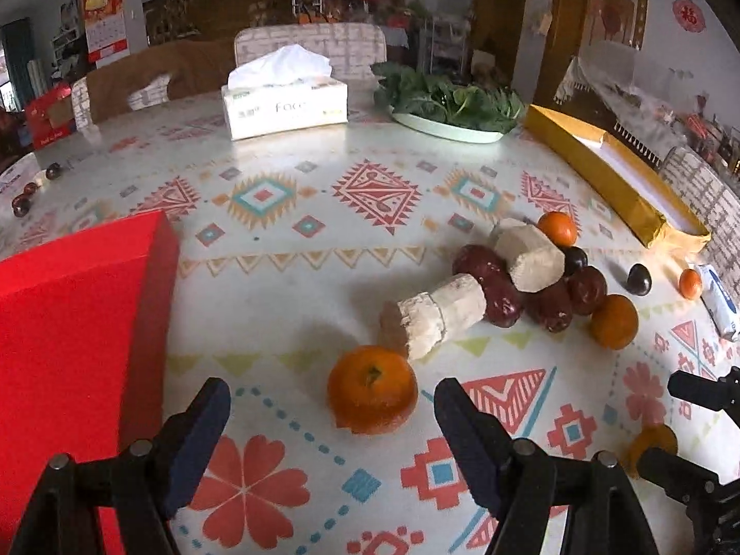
**Does the width of the small orange at pixel (373, 385) exceed 49 millimetres?**
No

**Please report the distance between the lens and the small orange at pixel (373, 385). I need it in mm. No need to be exact.**
111

